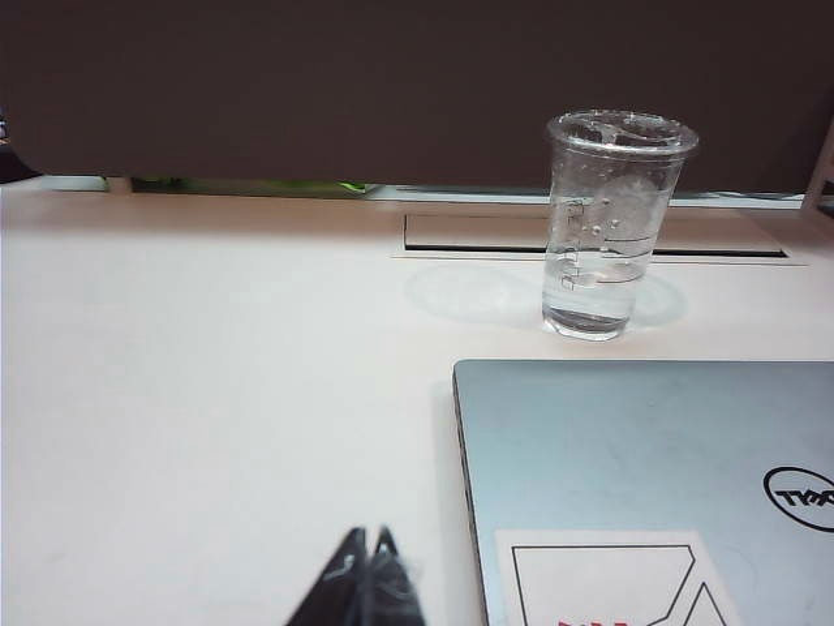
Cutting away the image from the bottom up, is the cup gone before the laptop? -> no
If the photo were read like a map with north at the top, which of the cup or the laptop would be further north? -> the cup
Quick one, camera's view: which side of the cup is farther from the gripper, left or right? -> right
